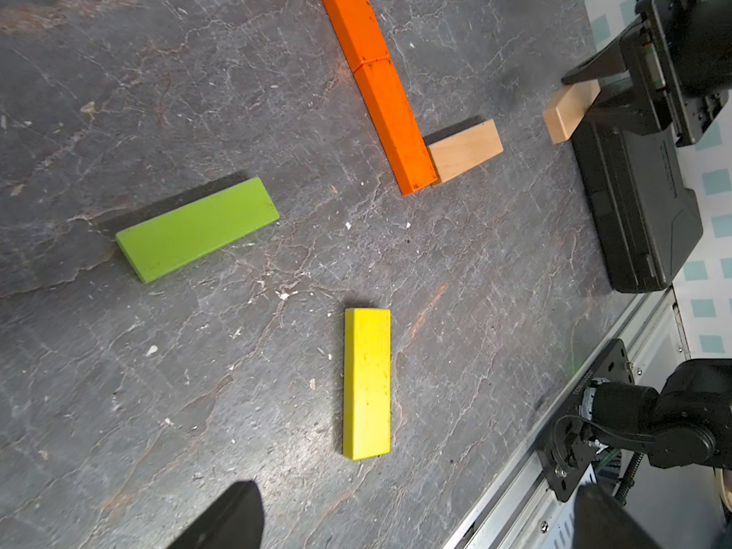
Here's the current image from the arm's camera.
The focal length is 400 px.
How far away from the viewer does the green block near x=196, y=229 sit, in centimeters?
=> ~20.3cm.
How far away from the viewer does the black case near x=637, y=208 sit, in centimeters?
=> ~44.6cm.
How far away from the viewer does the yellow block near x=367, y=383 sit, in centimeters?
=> ~25.6cm.
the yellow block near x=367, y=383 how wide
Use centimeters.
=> ~3.2cm.
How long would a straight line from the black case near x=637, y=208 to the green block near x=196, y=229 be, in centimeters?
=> ~44.0cm.
